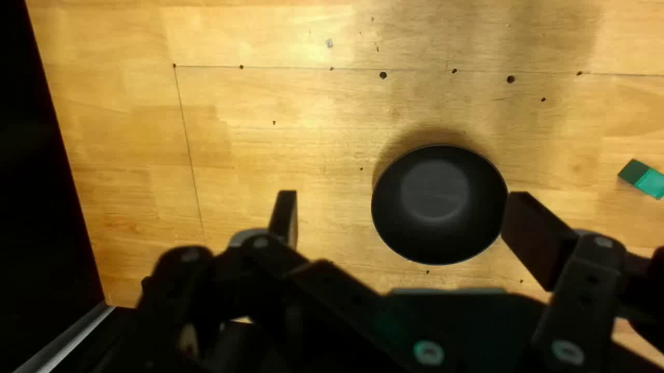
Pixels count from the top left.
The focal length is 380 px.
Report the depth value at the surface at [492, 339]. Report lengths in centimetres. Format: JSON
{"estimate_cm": 8.0}

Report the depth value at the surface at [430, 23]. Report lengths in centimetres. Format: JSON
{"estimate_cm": 48.0}

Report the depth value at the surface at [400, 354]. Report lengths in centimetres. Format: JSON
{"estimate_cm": 6.7}

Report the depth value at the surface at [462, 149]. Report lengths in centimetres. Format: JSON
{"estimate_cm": 47.9}

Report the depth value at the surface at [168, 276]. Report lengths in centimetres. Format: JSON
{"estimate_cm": 9.7}

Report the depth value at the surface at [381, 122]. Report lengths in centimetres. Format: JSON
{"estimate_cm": 53.0}

